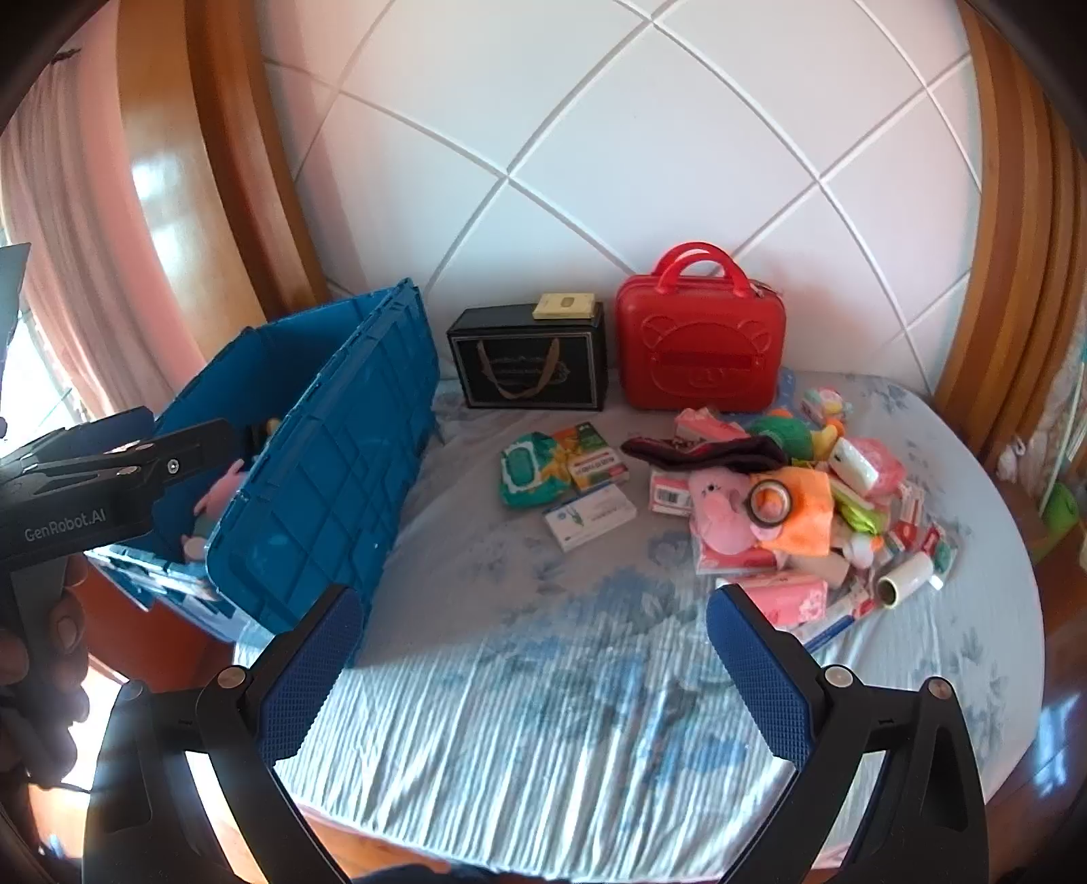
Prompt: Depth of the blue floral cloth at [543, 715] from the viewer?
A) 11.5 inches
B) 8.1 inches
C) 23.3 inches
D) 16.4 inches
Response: D

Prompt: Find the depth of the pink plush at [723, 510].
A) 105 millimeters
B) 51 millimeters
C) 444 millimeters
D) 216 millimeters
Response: C

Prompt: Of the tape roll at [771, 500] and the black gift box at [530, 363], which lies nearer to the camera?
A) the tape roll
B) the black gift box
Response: A

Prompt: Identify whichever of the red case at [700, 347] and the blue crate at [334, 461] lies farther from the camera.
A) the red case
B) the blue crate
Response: A

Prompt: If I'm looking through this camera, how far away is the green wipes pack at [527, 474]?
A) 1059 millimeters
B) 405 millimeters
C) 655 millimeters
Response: C

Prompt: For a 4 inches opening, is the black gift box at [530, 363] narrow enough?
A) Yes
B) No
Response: B

